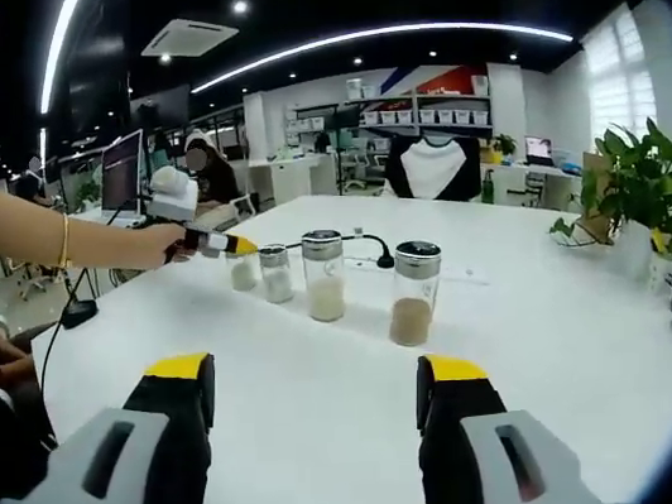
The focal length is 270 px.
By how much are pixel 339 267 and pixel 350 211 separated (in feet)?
1.906

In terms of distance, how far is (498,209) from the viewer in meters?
0.852

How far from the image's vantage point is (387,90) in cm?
452.5

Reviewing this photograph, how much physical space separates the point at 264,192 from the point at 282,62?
3.175 meters

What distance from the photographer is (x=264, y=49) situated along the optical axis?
3.346m

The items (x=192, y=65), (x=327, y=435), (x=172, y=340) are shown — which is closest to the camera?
(x=327, y=435)

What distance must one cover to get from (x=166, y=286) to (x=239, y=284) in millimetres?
192

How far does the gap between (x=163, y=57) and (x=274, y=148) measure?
3764mm

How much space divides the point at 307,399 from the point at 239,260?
281 millimetres

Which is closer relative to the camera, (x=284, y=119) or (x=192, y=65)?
(x=192, y=65)

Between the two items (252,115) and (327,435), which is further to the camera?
(252,115)

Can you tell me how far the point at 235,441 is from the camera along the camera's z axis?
0.199 metres

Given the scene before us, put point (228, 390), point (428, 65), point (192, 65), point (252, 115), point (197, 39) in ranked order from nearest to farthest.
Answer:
point (228, 390), point (197, 39), point (192, 65), point (428, 65), point (252, 115)

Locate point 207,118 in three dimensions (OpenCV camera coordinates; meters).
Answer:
(-3.183, -3.366, 5.522)

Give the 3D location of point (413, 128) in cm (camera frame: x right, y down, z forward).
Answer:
(147.1, -225.0, 438.8)

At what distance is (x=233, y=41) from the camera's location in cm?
281.7

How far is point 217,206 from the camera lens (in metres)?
2.042

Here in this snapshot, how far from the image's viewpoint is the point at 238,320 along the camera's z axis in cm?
39.0

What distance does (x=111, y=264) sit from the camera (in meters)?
0.259

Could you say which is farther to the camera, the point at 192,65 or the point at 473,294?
the point at 192,65

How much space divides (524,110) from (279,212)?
15.922 feet

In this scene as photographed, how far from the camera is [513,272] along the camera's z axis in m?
0.447

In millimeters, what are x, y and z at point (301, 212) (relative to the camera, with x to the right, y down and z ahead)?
(-125, -141, 947)
